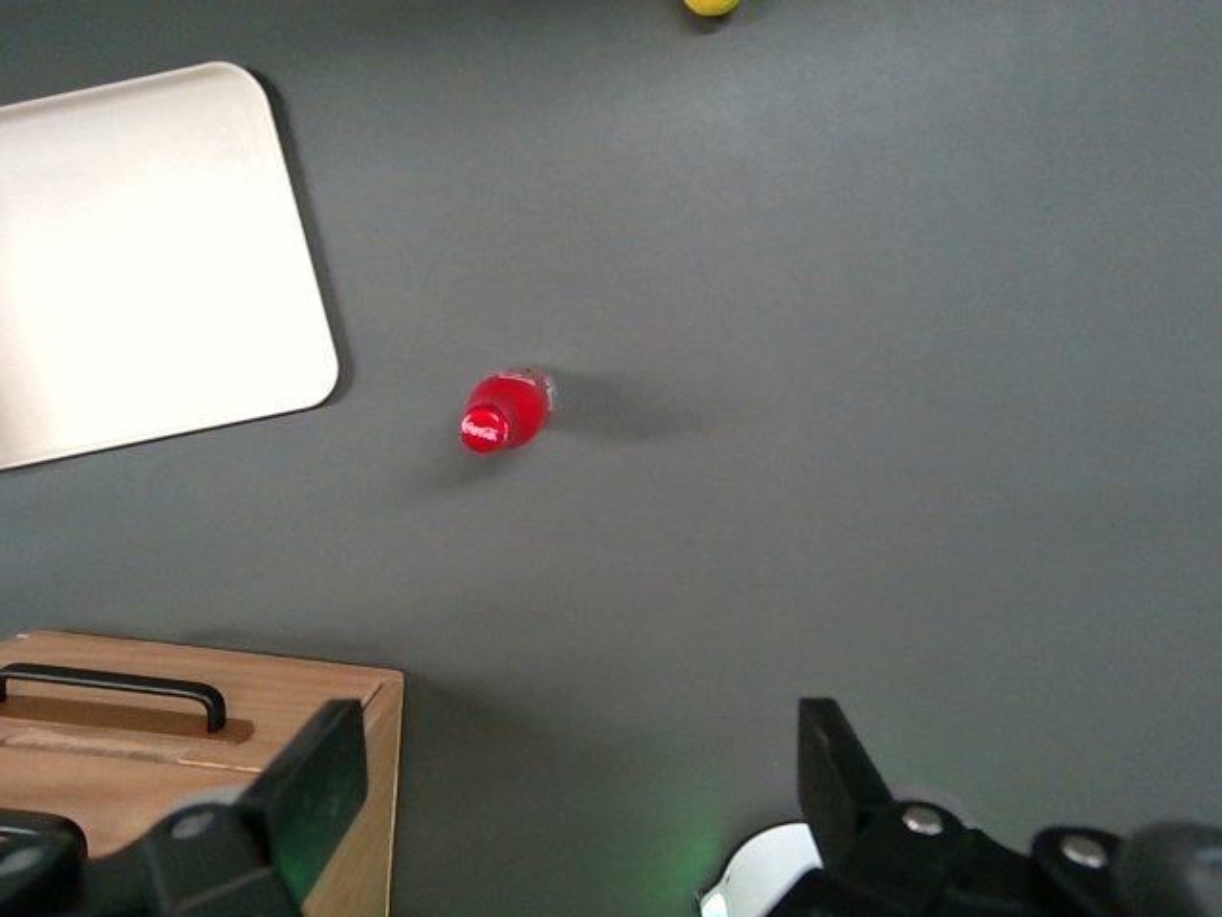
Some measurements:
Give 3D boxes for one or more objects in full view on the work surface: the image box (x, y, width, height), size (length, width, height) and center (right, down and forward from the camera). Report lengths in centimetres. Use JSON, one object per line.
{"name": "red bottle", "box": [460, 369, 94, 84], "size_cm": [4.7, 4.4, 15.6], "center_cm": [-6.9, -3.9, 52.7]}

